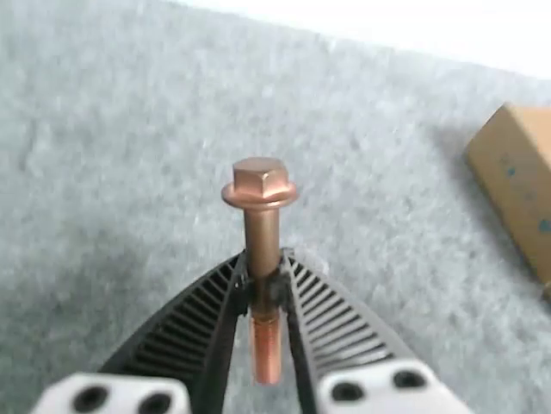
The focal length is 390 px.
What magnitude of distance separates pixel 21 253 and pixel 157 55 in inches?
7.41

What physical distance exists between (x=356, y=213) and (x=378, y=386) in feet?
0.630

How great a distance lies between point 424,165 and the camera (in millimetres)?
304

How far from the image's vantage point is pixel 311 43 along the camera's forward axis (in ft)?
1.233

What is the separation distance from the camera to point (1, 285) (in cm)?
17.9

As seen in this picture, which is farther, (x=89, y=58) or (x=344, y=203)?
(x=89, y=58)

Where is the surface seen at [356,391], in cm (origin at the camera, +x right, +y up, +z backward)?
(1.5, -3.4, -7.3)

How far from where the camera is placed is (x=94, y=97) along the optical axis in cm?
26.6

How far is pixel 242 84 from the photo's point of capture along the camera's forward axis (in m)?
0.313

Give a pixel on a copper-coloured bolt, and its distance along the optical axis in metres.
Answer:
[261, 228], 0.107 metres

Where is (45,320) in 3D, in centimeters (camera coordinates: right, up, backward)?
(-10.4, -5.1, -17.5)

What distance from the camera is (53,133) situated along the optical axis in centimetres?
24.0

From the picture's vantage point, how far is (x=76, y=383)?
0.232 ft

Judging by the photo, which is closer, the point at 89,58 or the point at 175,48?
the point at 89,58

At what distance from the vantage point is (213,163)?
25.5cm

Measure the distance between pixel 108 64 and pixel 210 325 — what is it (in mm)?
259

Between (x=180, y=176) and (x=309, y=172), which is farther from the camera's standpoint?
(x=309, y=172)

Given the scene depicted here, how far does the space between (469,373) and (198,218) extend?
0.559 ft
